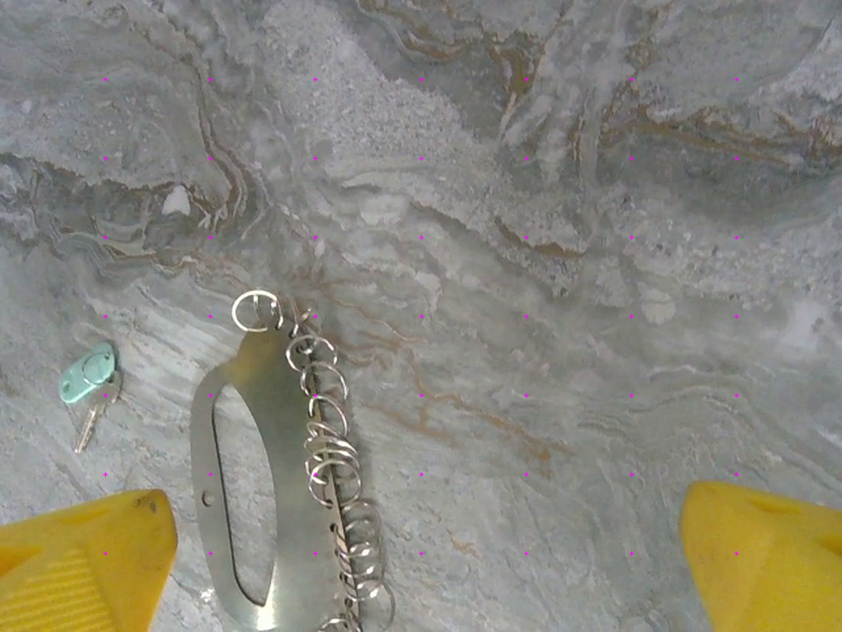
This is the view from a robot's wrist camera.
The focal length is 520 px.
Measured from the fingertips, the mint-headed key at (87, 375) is 27.9 centimetres away.
